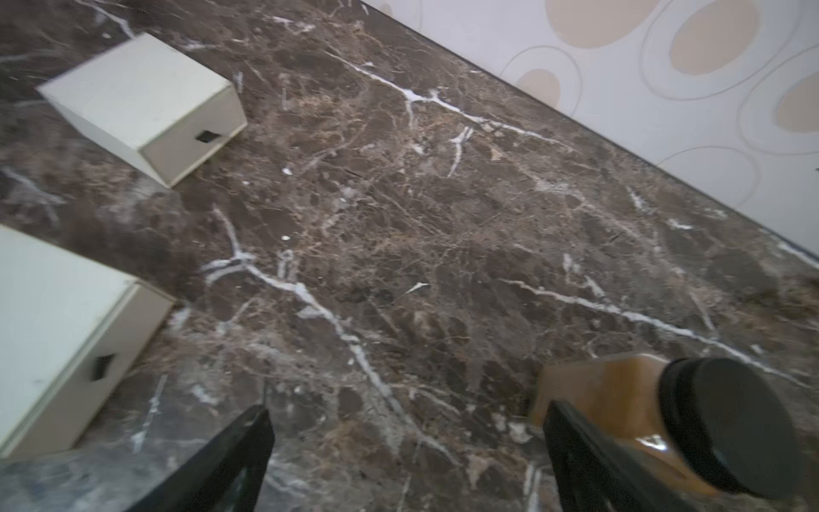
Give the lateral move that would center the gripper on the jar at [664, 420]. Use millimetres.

right: 99 millimetres

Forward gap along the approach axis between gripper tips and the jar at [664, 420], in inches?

0.4 inches

